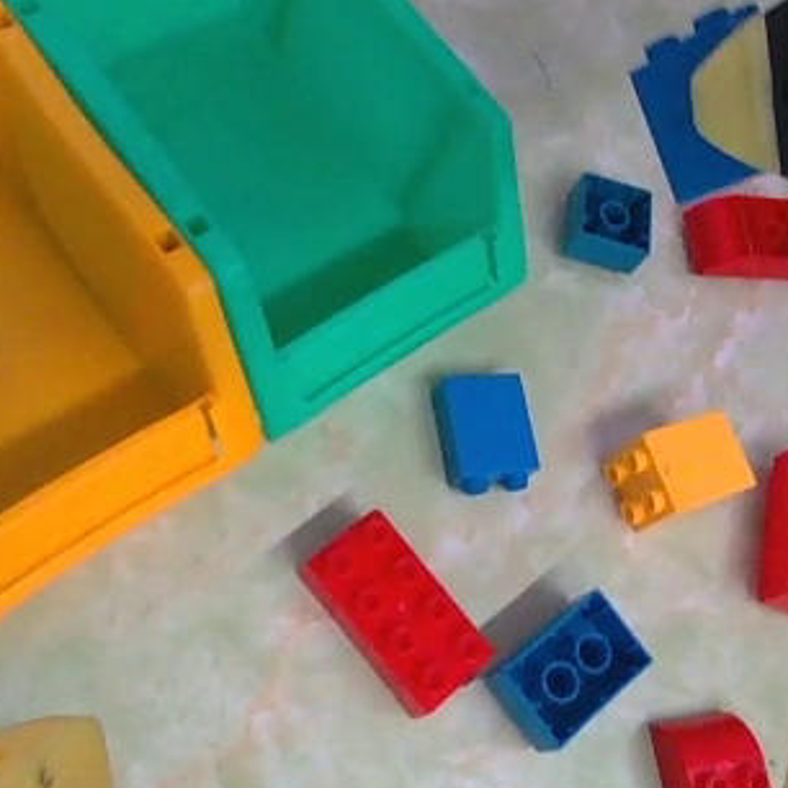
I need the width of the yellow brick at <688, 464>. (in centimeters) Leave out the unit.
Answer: 3
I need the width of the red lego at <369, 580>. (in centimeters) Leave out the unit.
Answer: 3
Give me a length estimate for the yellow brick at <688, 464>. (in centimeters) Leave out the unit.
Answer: 5
